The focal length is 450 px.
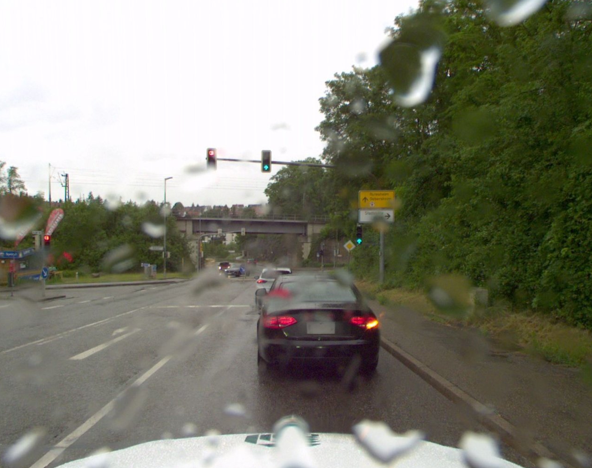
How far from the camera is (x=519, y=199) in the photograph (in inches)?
400

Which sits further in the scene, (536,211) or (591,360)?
(536,211)

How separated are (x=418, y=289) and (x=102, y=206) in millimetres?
62357

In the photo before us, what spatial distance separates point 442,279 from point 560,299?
659cm

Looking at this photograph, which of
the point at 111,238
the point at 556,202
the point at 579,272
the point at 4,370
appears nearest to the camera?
the point at 4,370

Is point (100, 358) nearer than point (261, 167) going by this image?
Yes

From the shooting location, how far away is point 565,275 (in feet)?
27.0

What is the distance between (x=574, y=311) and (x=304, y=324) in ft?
16.9

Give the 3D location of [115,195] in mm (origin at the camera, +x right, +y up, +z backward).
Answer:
(-27857, 5767, -68518)

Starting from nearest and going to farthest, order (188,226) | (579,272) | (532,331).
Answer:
(579,272)
(532,331)
(188,226)

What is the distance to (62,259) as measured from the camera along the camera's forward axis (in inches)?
2222

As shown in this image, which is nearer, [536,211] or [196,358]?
[196,358]

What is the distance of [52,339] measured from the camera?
9399 mm

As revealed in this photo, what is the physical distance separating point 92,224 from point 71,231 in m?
2.73

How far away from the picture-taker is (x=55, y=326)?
37.9ft

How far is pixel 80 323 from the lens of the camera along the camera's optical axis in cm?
1204

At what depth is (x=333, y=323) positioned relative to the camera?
5836 mm

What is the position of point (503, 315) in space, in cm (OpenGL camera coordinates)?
(459, -181, -1022)

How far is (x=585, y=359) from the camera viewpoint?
6.84 metres

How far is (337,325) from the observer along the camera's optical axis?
5.93 m

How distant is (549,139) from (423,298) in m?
7.32

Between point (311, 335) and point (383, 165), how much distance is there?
87.3 feet

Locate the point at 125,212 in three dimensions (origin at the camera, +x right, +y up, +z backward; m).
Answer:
(-26.66, 3.18, -69.36)
